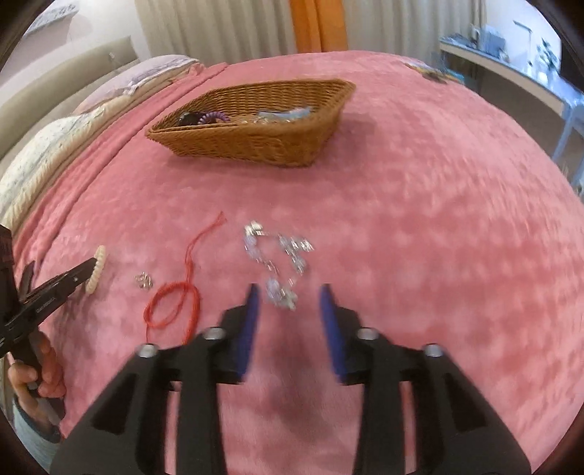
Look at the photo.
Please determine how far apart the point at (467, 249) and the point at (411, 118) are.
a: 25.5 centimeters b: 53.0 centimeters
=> a: 25.5 centimeters
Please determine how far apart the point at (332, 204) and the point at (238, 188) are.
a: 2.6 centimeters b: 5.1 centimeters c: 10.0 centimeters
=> c: 10.0 centimeters
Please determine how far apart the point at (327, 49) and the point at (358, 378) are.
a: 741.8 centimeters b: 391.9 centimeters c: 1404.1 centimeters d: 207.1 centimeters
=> d: 207.1 centimeters
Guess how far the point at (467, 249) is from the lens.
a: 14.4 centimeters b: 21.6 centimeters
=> a: 14.4 centimeters
